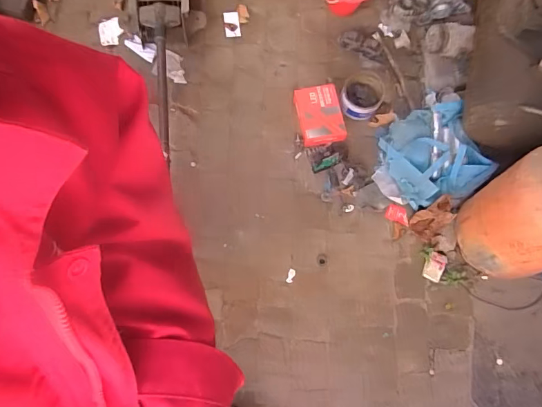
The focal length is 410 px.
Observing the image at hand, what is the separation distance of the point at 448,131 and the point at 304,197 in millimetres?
544

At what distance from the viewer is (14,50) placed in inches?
8.56

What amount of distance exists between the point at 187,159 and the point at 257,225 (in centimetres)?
35.3

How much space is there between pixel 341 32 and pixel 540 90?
750 millimetres

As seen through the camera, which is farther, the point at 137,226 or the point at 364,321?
the point at 364,321

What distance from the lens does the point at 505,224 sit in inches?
43.41

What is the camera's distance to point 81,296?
248mm

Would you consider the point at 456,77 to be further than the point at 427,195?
Yes

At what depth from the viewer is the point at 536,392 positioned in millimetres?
1272

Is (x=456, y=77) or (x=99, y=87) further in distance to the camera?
(x=456, y=77)

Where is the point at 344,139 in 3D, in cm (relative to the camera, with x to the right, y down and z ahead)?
(25.6, -22.4, 143.5)

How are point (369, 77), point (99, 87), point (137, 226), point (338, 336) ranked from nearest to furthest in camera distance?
point (99, 87)
point (137, 226)
point (338, 336)
point (369, 77)

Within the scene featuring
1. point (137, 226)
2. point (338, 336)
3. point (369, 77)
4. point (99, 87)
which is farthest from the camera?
point (369, 77)

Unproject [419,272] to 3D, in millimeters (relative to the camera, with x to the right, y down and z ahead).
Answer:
(500, 234, 1365)

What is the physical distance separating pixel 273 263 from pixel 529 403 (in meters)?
0.93

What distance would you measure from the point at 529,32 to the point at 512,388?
1073mm

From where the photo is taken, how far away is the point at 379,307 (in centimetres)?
133.9

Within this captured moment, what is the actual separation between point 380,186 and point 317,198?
0.745ft

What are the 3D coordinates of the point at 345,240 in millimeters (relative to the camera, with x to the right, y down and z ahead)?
(254, 129, 1387)

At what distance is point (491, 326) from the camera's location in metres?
1.36

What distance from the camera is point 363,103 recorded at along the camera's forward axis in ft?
4.80

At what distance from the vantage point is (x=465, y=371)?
129.3cm

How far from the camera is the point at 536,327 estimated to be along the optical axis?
132.6cm
